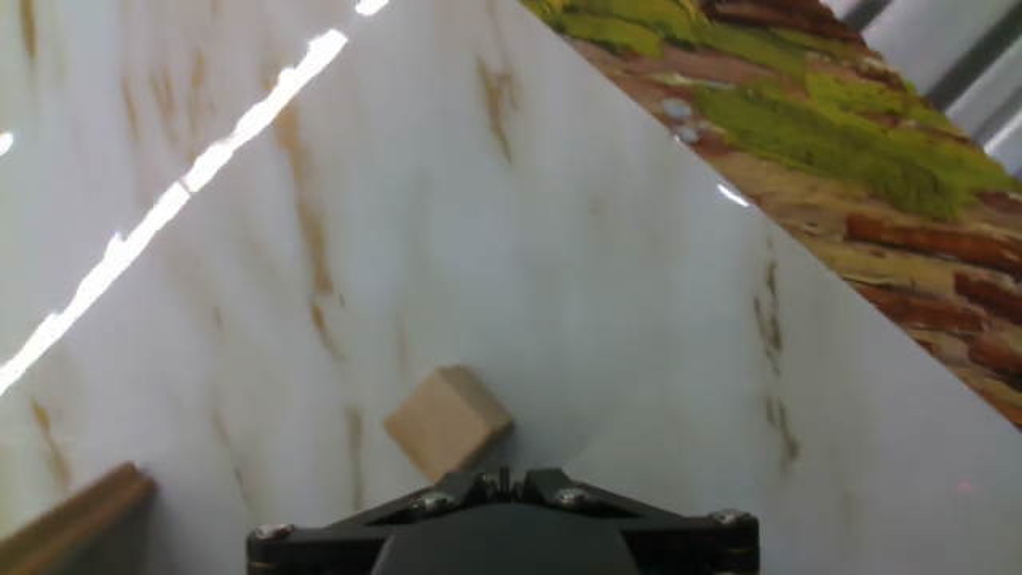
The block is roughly 3.8 centimeters across.
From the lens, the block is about 25.8 centimeters away.
